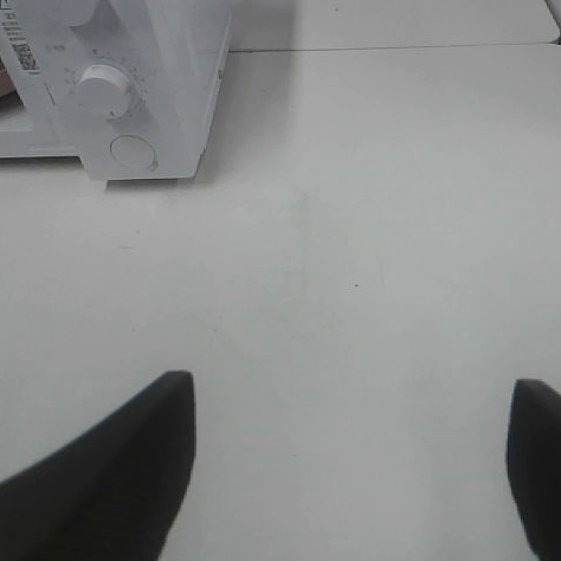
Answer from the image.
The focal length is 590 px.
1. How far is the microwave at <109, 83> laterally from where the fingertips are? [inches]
Just about 6.7 inches left.
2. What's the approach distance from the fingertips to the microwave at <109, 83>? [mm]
The microwave at <109, 83>: 343 millimetres.
